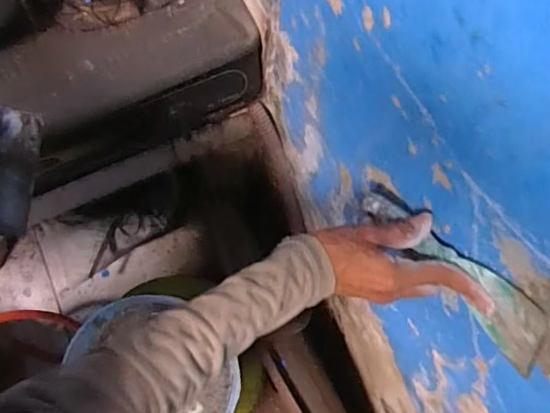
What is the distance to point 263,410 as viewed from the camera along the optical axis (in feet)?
3.166

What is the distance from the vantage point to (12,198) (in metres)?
0.533

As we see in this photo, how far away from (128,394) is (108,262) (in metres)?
1.055

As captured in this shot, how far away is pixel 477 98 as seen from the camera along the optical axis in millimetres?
399

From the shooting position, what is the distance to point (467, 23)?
0.382 metres

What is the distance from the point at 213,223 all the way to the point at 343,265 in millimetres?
946

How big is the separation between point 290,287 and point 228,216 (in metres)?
0.944

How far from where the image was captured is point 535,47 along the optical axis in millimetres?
333

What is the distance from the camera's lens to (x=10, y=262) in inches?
54.08

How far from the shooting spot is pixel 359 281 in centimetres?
48.4

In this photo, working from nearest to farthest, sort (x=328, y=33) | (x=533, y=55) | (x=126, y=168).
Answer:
(x=533, y=55)
(x=328, y=33)
(x=126, y=168)

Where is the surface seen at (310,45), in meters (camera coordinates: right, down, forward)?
(0.040, -0.181, 0.652)

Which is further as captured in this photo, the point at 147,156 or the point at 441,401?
the point at 147,156

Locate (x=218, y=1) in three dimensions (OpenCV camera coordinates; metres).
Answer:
(-0.078, -0.278, 0.778)

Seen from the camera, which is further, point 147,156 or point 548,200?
point 147,156

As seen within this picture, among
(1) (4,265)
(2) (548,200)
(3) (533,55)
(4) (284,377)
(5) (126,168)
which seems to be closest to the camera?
(3) (533,55)

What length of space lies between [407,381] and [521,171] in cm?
49.1

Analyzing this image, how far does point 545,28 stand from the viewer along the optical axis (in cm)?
31.9

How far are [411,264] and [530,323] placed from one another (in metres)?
0.098

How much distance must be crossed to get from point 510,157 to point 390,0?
0.160 meters

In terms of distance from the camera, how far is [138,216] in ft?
4.382

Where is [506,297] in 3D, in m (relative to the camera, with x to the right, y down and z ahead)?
(0.180, 0.071, 0.460)

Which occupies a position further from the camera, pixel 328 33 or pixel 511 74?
pixel 328 33
